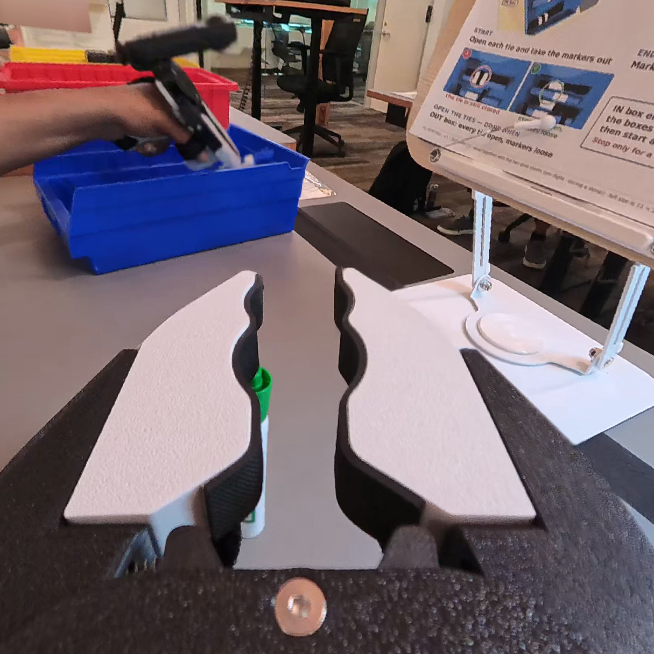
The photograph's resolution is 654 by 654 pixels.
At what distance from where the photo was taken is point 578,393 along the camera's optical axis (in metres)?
0.39

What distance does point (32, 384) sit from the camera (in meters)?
0.33

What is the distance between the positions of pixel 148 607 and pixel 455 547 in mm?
42

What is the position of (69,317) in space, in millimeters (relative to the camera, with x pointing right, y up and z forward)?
(-245, 11, 395)

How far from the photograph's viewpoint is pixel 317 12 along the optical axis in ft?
9.55

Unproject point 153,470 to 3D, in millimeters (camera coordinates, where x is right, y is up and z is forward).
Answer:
(-28, -23, 69)

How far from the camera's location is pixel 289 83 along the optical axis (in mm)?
3460

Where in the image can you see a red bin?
(97, 75)

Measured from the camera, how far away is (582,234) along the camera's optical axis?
1.019ft

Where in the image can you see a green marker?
(261, 447)

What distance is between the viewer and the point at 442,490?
0.227 ft

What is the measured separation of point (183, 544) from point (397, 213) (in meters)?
0.69

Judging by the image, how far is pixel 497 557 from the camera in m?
0.06

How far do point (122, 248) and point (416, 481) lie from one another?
1.536 ft

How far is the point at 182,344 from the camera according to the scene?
9.5 centimetres

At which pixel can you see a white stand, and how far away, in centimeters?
(555, 368), 41.1 centimeters
